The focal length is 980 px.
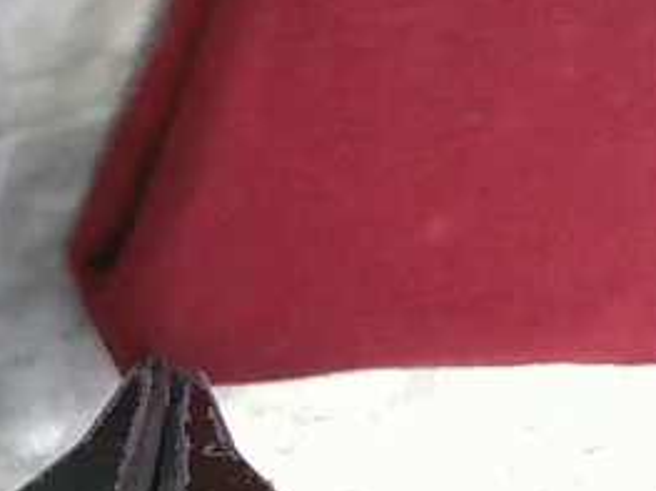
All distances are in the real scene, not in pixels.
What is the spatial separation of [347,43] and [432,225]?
46mm

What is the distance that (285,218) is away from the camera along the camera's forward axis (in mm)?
165

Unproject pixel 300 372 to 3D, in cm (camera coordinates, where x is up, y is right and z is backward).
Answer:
(-2.4, -0.6, -18.7)

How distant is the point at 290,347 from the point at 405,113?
4.7cm

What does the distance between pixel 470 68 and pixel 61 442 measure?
9.7 cm

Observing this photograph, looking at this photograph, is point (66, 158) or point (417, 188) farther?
point (417, 188)

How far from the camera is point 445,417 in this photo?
0.233m

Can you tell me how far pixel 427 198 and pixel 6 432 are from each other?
0.283 ft

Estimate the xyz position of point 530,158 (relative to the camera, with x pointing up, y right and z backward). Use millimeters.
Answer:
(17, 39, -197)

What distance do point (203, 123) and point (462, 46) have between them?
0.168 ft

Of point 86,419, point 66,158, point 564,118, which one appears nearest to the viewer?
point 66,158

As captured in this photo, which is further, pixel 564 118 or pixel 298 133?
pixel 564 118

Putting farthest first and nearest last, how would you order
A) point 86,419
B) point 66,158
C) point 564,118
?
point 564,118
point 86,419
point 66,158

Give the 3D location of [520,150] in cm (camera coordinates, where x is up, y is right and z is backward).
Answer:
(1.8, 3.6, -19.5)

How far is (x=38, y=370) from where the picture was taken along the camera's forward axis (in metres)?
0.155

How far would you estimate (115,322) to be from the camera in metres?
0.155

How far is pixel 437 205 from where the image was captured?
18.7 centimetres

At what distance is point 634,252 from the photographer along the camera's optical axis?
0.236 m

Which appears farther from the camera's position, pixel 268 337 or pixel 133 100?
pixel 268 337

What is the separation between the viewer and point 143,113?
0.145 m

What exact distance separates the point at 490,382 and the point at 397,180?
0.080m

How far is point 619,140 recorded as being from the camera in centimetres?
21.2

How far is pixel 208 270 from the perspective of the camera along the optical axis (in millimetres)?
159
